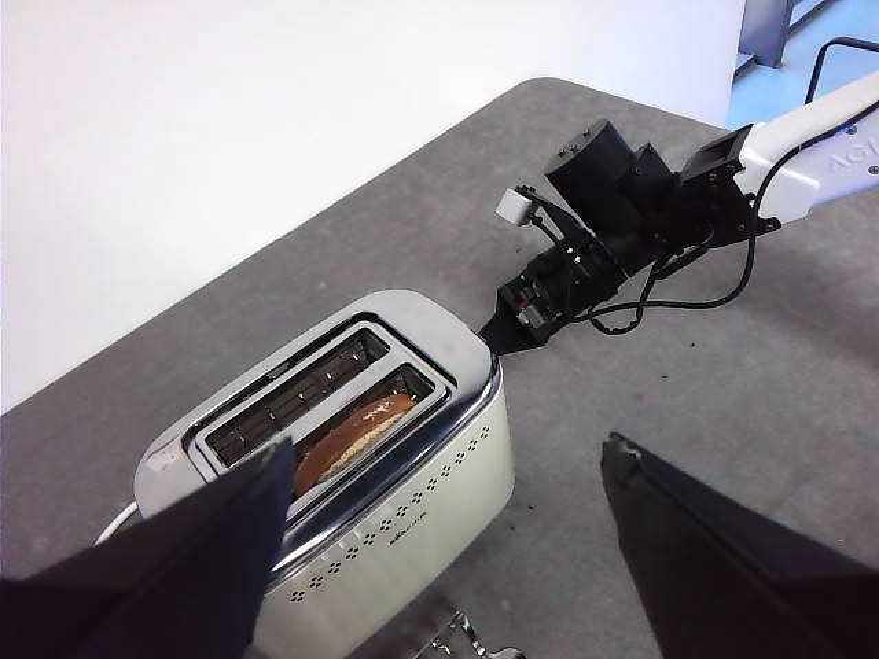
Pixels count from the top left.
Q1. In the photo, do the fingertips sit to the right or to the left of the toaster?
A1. Right.

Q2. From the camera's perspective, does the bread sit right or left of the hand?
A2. Left.

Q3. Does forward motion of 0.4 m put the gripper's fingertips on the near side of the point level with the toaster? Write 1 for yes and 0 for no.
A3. 0

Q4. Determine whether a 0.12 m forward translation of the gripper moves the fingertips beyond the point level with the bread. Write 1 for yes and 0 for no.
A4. 0

